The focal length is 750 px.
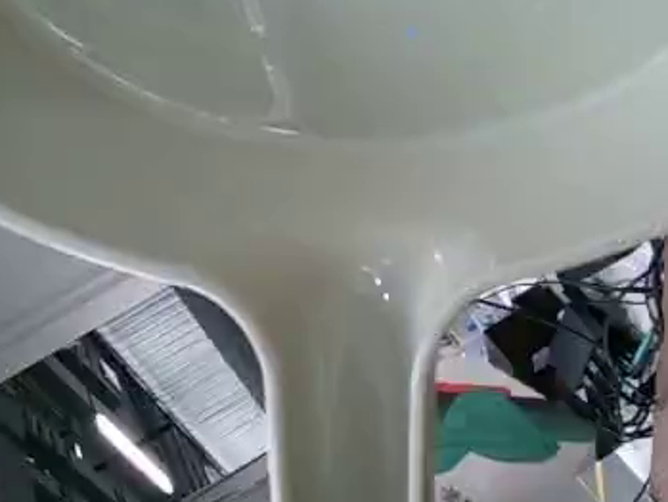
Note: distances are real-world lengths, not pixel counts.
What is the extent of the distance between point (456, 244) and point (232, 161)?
0.06m

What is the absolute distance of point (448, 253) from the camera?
142mm

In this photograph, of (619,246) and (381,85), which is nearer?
(619,246)

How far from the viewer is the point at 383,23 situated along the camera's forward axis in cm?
17.1

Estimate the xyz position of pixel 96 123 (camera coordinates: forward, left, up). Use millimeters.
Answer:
(167, 50, 26)

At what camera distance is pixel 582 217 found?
0.14 meters

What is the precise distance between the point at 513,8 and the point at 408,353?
0.08 metres

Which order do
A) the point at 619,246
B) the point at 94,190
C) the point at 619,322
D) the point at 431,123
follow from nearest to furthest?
the point at 619,246, the point at 94,190, the point at 431,123, the point at 619,322

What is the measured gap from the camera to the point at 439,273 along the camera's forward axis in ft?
0.46

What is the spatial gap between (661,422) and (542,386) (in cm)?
21.4

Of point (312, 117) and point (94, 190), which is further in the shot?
point (312, 117)

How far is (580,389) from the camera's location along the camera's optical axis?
106.1cm

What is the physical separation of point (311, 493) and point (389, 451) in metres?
0.02

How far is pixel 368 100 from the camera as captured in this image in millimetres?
174

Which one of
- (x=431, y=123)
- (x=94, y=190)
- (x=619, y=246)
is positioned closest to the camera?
(x=619, y=246)

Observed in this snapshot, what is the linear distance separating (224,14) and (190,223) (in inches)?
2.11

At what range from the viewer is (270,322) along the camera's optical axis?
5.20 inches

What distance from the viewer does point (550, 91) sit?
164mm

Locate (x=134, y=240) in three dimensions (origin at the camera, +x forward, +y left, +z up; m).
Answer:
(0.140, 0.036, 0.001)

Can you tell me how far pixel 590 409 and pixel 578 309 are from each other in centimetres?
19.4

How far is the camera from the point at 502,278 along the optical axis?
133mm

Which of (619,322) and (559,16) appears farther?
(619,322)

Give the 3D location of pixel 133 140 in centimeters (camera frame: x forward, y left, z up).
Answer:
(16.7, 4.2, 2.3)
